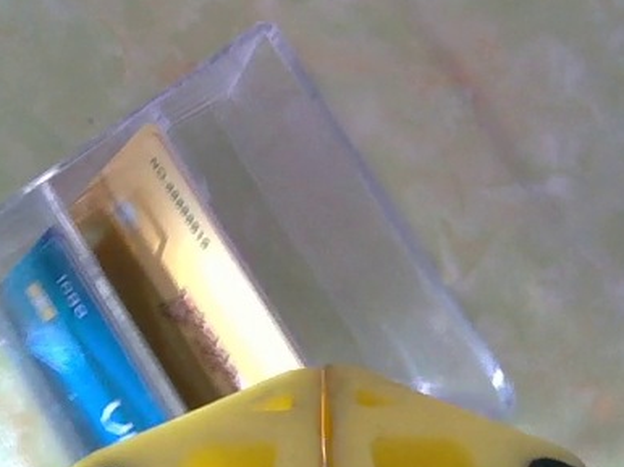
forward distance from fingertips along the gripper's axis to the blue credit card @ (68,336):
0.06 m.
jaw tip to the yellow-orange credit card @ (189,296) distance:
0.07 m.
the blue credit card @ (68,336) left/right of gripper:
Left.
